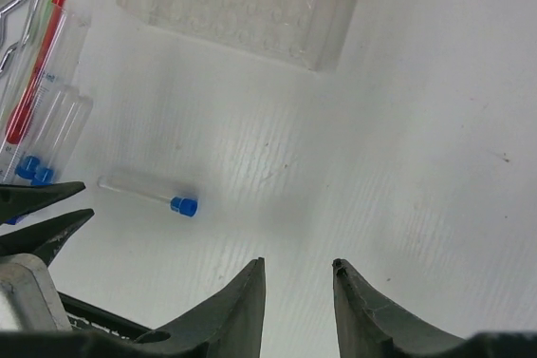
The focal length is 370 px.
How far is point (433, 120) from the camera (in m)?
0.241
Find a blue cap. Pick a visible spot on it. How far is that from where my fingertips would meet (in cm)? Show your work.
Where the fingertips would meet: at (298, 266), depth ≈ 14.9 cm
Blue cap: at (184, 206), depth ≈ 27.5 cm
Ahead = object depth - fingertip depth = 27.5 - 14.9 = 12.6 cm
Right of the fingertips ≈ -8.7 cm
Down from the fingertips ≈ -3.0 cm
Straight-line distance = √(ahead² + right² + down²) = √(12.6² + (-8.7)² + (-3.0)²) = 15.6 cm
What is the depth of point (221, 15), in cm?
25.8
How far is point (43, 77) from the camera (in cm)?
29.2
